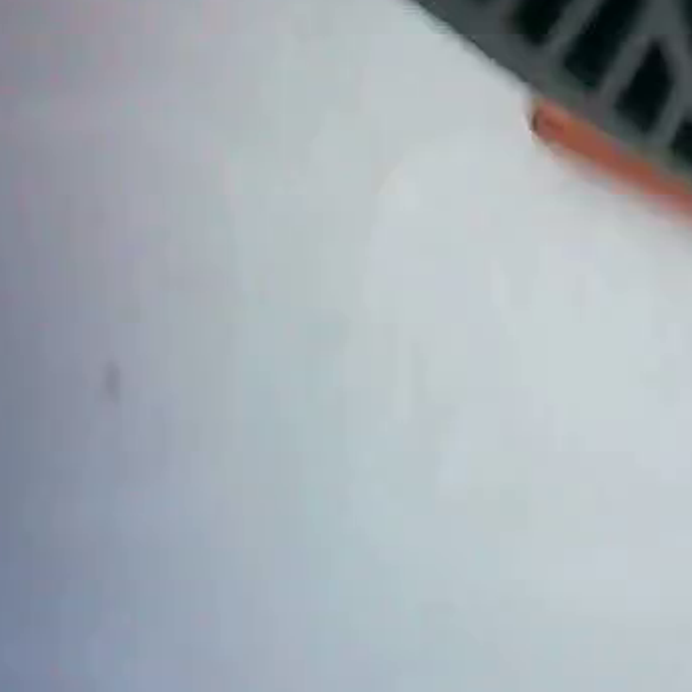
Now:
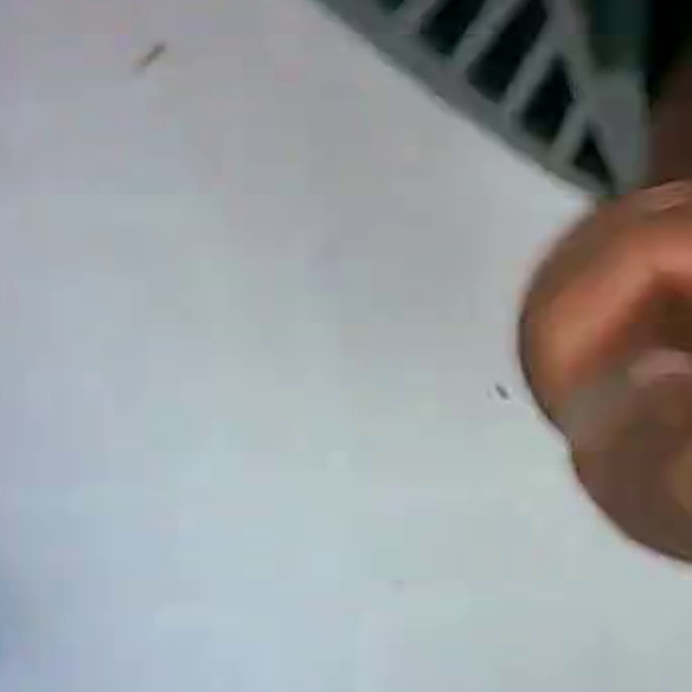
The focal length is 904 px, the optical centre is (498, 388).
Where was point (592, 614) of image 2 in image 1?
[685, 608]
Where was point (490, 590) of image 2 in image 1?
[566, 559]
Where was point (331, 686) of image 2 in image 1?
[362, 638]
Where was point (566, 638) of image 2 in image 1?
[648, 631]
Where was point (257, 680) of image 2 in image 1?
[276, 616]
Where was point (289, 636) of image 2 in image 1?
[319, 572]
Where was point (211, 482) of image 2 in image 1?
[243, 369]
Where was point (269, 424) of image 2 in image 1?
[323, 307]
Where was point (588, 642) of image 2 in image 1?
[674, 640]
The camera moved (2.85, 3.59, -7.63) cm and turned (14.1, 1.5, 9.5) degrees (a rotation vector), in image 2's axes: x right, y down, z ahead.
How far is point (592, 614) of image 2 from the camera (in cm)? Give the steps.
Match in image 1: (685, 608)
Lens distortion: small
With the camera's turn undone = (685, 608) rotated by (-14.1, -1.5, -9.5) degrees = (733, 824)
Shift in y = 824 - 614 = 210 px
Pixels from centre = 824 - 388 = 436 px
Depth = (focal length * move down - pixels from centre * move ahead) / shift = (904 * 3.59 - 436 * (-7.63)) / 210 = (3245.36 - (-3326.68)) / 210 = 6572.04 / 210 = 31.3 cm
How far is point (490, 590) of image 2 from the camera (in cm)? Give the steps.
Match in image 1: (566, 559)
Lens distortion: small
With the camera's turn undone = (566, 559) rotated by (-14.1, -1.5, -9.5) degrees = (596, 791)
Shift in y = 791 - 590 = 201 px
Pixels from centre = 791 - 388 = 403 px
Depth = (focal length * move down - pixels from centre * move ahead) / shift = (904 * 3.59 - 403 * (-7.63)) / 201 = (3245.36 - (-3074.89)) / 201 = 6320.25 / 201 = 31.4 cm
